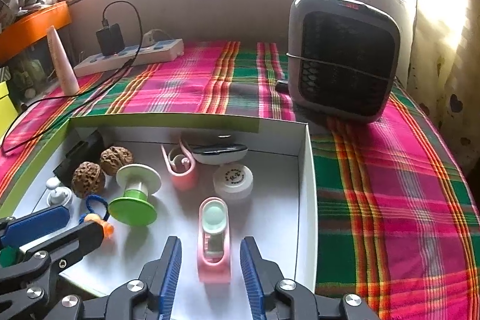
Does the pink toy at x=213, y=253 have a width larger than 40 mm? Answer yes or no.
no
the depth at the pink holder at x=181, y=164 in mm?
169
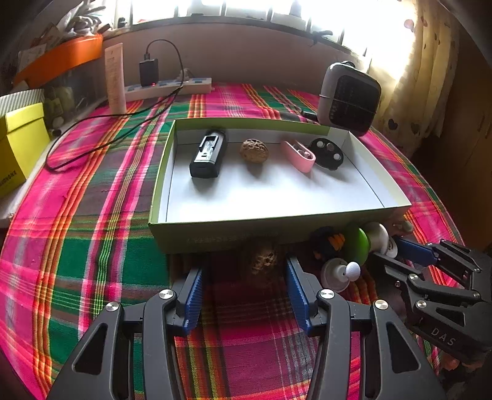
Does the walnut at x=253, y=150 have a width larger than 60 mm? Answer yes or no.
no
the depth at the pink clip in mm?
194
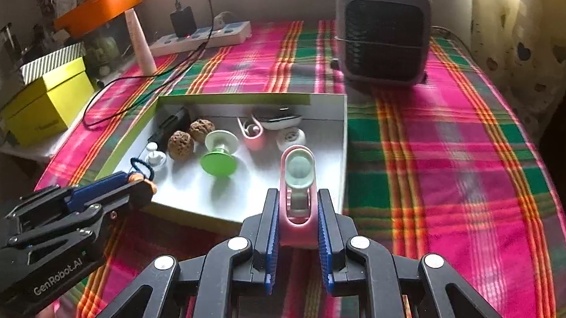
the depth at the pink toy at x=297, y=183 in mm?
113
